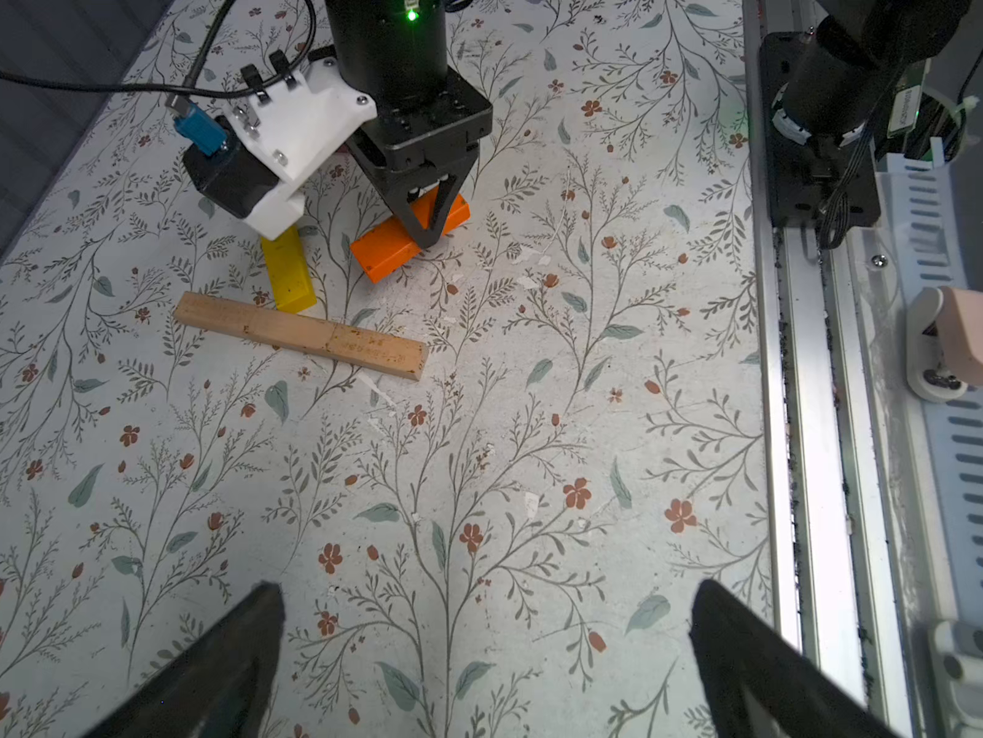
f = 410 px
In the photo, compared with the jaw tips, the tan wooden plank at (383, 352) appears higher.
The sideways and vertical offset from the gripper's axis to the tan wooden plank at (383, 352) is 7.4 centimeters left and 4.2 centimeters down.
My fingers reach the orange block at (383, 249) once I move 7.3 centimeters left, 2.3 centimeters up and 24.2 centimeters forward.
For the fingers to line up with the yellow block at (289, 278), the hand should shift 16.1 centimeters left.
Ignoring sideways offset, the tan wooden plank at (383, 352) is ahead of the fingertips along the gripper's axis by 21.7 centimeters.
